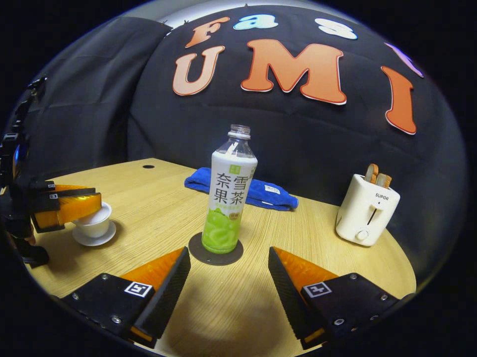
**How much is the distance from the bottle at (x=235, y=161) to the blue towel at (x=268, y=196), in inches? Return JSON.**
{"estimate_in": 12}

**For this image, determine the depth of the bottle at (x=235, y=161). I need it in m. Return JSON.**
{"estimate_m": 0.18}

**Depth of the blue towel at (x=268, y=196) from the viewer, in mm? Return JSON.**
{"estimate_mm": 446}

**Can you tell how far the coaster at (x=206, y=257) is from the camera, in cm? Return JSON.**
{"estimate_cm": 23}

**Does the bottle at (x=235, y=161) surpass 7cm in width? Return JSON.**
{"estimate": false}

